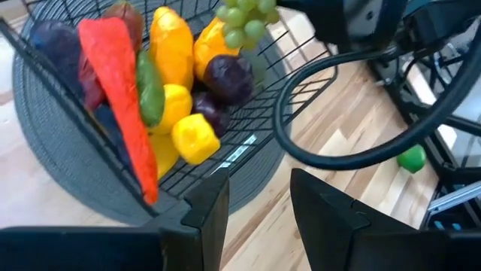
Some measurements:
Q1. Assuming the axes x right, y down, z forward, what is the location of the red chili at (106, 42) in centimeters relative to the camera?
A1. (-10.1, -7.0, 17.9)

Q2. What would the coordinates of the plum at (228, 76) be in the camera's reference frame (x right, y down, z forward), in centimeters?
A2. (-1.6, -7.0, 27.8)

